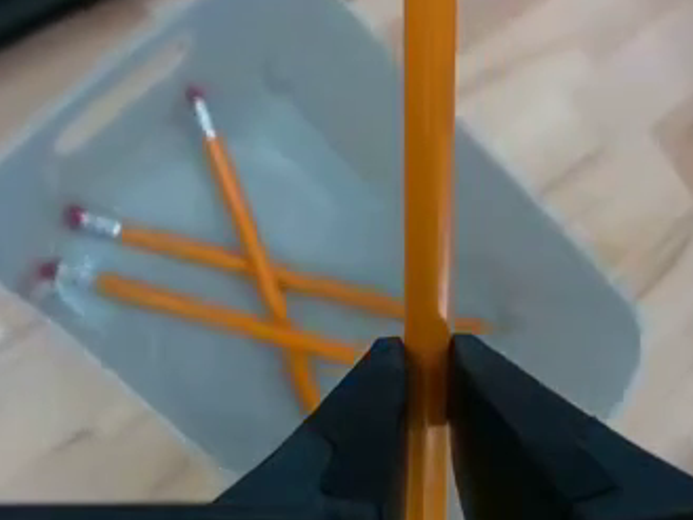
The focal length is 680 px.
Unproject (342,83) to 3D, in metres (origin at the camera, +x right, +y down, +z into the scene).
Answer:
(-0.001, -0.065, 0.252)

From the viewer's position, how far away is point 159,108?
268 millimetres

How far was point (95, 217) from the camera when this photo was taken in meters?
0.261

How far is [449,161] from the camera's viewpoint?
97mm

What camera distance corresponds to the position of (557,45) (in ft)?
1.123

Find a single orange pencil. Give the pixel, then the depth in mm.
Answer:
(426,95), 93 mm

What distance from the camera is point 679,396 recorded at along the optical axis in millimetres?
335

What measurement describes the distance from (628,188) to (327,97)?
0.172 m

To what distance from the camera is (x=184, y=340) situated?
0.882ft

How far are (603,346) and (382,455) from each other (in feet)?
0.675

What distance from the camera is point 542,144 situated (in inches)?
13.07

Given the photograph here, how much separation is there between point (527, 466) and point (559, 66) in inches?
12.27

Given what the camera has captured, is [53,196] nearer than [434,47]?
No

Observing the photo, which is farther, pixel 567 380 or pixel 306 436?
pixel 567 380

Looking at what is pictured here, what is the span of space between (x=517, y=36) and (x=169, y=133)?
17.8 cm

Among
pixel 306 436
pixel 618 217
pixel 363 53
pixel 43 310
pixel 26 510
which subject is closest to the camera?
pixel 26 510

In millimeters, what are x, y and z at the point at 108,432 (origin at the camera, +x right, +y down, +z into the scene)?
(-90, 65, 260)

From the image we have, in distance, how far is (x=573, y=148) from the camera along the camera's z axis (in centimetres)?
33.7
